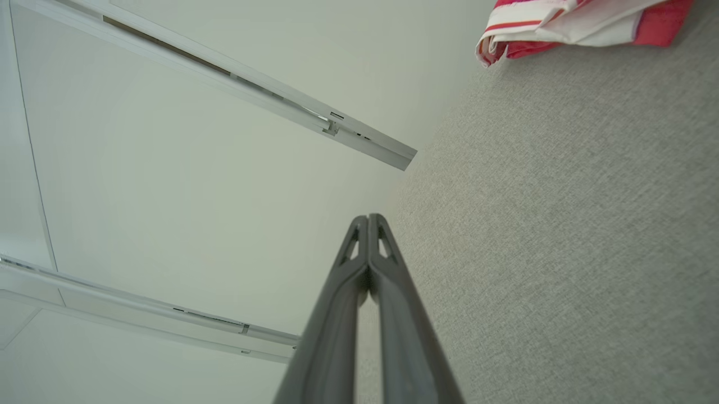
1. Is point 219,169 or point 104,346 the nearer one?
Point 219,169.
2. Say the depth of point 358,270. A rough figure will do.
78 mm.
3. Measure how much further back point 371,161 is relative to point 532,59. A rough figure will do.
538 mm.
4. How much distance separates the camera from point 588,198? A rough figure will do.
161 mm.
